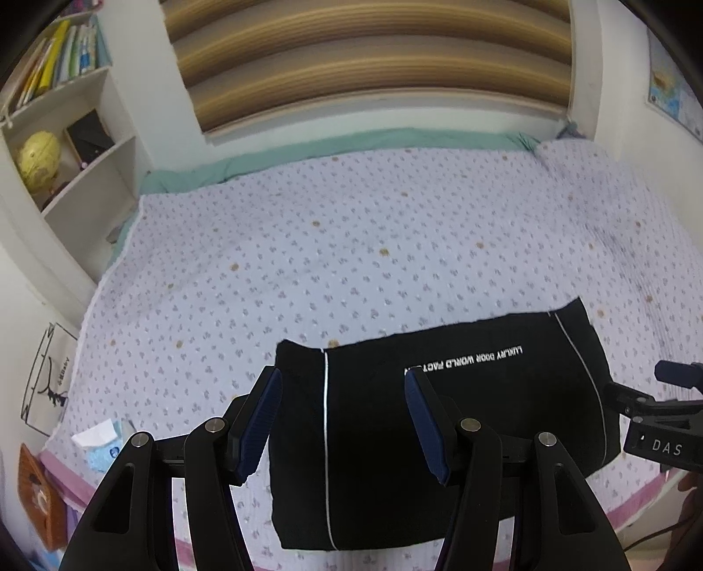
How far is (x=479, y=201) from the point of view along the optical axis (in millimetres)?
615

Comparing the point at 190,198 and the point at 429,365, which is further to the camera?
the point at 190,198

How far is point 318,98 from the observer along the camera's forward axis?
660mm

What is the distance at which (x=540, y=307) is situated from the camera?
0.428m

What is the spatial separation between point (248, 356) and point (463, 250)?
1.612 ft

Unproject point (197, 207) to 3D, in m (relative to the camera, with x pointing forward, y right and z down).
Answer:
(0.801, -0.519, -0.328)

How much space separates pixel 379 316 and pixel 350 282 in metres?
0.098

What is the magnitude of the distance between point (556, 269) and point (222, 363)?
72.8 centimetres

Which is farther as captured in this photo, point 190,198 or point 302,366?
point 190,198

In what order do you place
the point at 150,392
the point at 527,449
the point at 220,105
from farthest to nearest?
the point at 220,105
the point at 150,392
the point at 527,449

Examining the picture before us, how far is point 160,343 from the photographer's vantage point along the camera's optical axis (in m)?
0.525

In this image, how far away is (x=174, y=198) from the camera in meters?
0.827

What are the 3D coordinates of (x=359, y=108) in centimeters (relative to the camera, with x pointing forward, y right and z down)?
(72.8, 4.3, -63.7)

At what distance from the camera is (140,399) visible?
0.443 meters

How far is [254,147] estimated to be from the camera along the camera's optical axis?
2.748 ft

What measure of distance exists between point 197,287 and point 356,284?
0.399 m

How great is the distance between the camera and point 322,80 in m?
0.612
